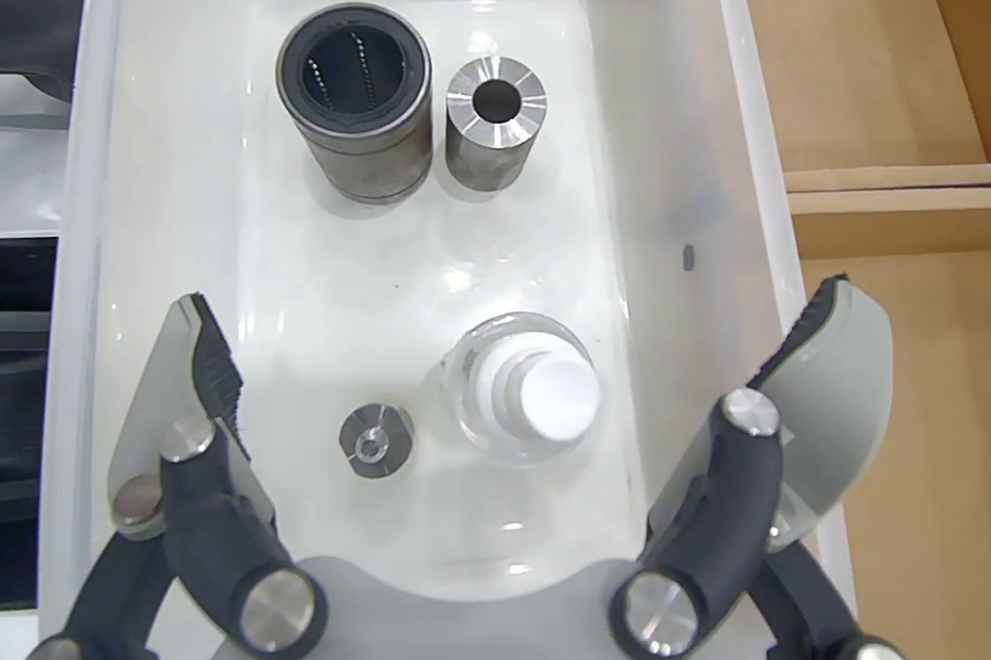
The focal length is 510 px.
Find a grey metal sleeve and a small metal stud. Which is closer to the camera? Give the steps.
Grey metal sleeve: pixel (495, 124), depth: about 19.1 cm
Small metal stud: pixel (376, 440), depth: about 16.7 cm
Depths: 16.7 < 19.1
Closer to the camera: small metal stud
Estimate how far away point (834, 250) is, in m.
0.227
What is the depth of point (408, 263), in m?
0.230
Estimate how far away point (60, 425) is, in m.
0.115
